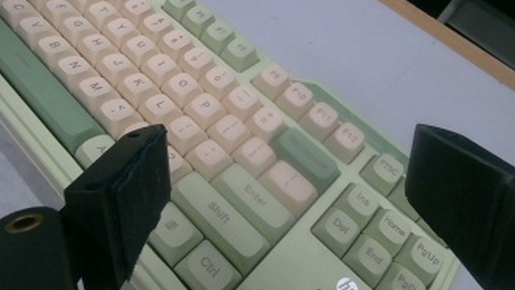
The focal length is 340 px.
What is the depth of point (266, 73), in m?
0.202
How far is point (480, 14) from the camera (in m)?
1.375
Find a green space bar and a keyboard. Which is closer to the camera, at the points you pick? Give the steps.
Green space bar: at (62, 113), depth ≈ 15.9 cm
Keyboard: at (93, 53), depth ≈ 18.6 cm
Comparison: 15.9 < 18.6
Closer to the camera: green space bar
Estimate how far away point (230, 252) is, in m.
0.141
